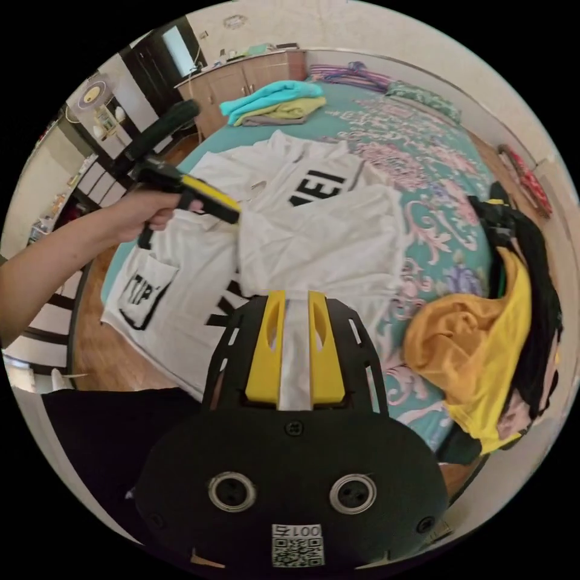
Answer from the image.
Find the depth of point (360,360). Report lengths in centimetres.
7 centimetres, roughly.
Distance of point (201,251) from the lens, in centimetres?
It's 30 centimetres away.
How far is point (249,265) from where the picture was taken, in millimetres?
Looks like 278 millimetres.
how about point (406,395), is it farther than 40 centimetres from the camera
no
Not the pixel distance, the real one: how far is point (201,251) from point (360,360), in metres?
Looks like 0.33 metres.
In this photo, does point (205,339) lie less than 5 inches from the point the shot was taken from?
no
